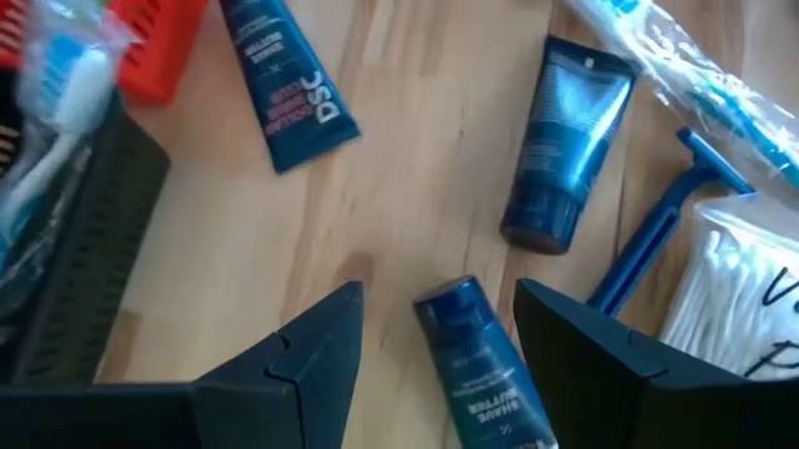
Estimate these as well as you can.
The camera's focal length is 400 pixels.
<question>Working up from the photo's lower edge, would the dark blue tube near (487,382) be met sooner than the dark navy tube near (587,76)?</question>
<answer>Yes.</answer>
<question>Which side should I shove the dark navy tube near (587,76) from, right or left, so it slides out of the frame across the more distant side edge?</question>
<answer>Right.</answer>
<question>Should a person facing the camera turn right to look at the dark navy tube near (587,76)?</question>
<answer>No.</answer>
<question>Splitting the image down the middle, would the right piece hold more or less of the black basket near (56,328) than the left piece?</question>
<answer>Less.</answer>
